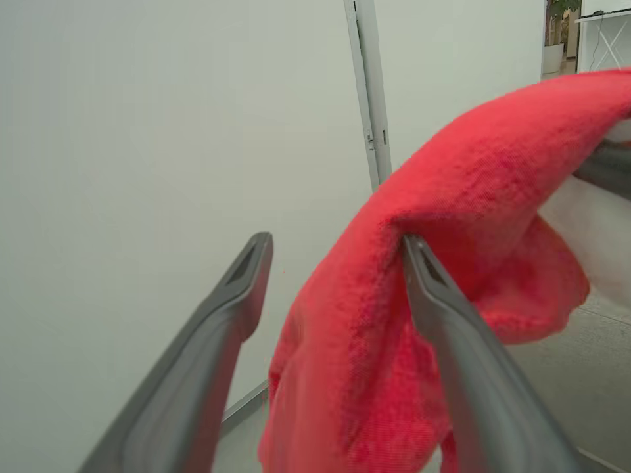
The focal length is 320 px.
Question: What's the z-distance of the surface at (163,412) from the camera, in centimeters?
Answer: ~5.7 centimeters

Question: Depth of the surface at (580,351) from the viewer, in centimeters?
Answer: ~37.8 centimeters

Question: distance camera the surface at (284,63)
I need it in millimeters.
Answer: ~550 millimeters

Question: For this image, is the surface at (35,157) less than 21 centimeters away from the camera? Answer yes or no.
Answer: no

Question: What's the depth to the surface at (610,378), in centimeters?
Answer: ~35.8 centimeters

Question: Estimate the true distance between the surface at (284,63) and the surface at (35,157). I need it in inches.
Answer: ~15.4 inches

